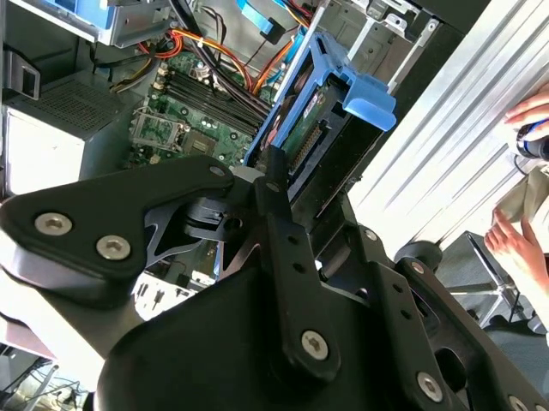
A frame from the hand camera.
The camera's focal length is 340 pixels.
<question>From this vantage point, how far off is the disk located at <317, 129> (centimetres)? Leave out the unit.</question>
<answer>13.5</answer>
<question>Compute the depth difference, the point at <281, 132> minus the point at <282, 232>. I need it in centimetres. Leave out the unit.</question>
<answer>6.8</answer>
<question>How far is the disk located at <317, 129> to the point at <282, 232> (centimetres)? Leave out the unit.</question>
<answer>5.9</answer>
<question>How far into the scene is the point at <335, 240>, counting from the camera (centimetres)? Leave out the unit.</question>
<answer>13.2</answer>
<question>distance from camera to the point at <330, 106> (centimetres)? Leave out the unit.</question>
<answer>12.9</answer>
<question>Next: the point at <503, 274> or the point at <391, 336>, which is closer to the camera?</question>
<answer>point at <391, 336></answer>
